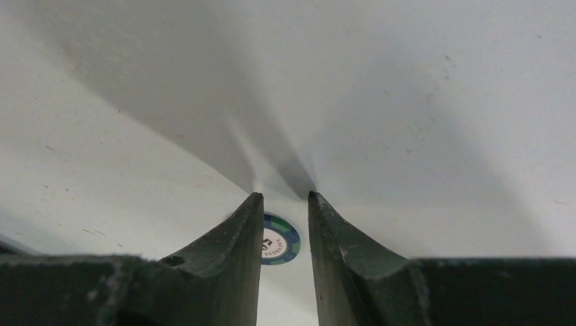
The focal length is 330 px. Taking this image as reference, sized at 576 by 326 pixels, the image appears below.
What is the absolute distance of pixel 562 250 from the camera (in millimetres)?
152

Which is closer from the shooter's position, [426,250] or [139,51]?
[139,51]

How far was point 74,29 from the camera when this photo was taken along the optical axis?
0.11m

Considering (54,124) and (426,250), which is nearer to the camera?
(54,124)

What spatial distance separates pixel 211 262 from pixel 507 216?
0.434ft

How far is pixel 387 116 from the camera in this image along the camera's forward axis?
0.12 meters

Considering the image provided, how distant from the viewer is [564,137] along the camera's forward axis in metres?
0.11

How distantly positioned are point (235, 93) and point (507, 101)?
92 millimetres

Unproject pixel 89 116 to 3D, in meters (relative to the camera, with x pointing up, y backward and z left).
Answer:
(0.019, -0.135, 0.082)

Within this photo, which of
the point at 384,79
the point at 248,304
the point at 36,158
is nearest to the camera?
the point at 248,304

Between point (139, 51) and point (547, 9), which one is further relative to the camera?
point (139, 51)

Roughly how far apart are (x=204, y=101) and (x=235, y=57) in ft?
0.07

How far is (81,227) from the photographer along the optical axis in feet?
0.63

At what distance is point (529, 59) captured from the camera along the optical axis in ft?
0.33

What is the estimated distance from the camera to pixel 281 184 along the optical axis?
147mm

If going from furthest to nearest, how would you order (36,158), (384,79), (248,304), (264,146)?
(36,158), (264,146), (384,79), (248,304)

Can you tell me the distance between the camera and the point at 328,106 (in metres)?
0.12

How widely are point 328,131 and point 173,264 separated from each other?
0.247 feet

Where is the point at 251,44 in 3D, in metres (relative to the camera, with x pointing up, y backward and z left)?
(0.039, -0.107, 0.012)

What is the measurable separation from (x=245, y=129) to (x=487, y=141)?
9.0 cm

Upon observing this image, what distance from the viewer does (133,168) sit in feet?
0.50

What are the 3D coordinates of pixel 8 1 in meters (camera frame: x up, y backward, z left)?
(0.053, -0.108, 0.093)
